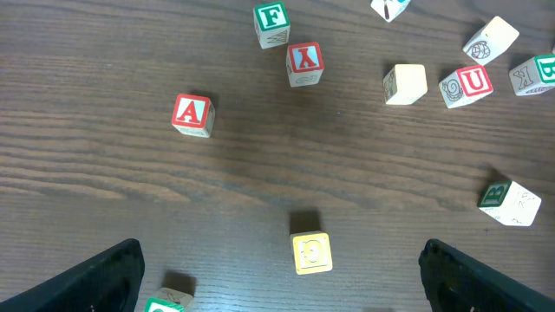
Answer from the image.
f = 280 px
(1) width check, the yellow-faced cube at (309, 243) vs 67 millimeters: is it wider
Reply YES or NO.
Solution: NO
(2) Depth reading at the yellow-faced cube at (309, 243), in millimetres? Tell me briefly.
Solution: The estimated depth of the yellow-faced cube at (309, 243) from the camera is 233 millimeters.
